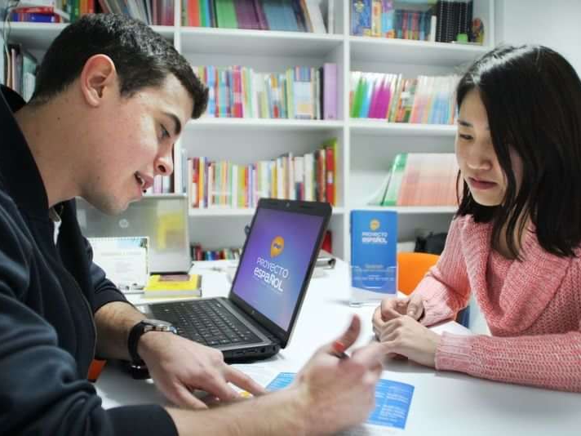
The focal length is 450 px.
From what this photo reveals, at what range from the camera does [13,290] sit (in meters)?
0.53

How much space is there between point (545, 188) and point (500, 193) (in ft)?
0.35

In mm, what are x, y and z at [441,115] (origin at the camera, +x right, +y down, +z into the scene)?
(923, -624, 2727)

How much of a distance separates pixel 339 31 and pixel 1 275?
244cm

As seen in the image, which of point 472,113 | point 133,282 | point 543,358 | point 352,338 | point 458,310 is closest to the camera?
point 352,338

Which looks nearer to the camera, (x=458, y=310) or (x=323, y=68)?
(x=458, y=310)

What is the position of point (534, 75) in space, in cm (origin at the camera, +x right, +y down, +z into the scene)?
(51, -29, 92)

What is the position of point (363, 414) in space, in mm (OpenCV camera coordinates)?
(89, 239, 547)

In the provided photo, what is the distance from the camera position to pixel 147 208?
1.93m

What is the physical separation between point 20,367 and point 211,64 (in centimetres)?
254

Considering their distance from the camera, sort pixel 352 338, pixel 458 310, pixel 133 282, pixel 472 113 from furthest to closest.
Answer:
pixel 133 282, pixel 458 310, pixel 472 113, pixel 352 338

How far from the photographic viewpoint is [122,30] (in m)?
0.81

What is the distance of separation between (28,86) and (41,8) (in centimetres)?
40

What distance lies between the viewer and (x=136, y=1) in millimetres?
2379

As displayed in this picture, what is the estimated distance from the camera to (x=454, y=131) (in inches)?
107

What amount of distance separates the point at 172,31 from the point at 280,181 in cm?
98

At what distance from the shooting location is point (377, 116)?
105 inches

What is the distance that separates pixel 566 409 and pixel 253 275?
0.74 m

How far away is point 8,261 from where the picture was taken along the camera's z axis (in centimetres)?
51

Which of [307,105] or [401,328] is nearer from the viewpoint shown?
[401,328]

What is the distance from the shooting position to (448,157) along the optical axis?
270cm

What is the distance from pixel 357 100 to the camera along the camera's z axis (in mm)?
2620

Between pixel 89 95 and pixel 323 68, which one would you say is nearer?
pixel 89 95
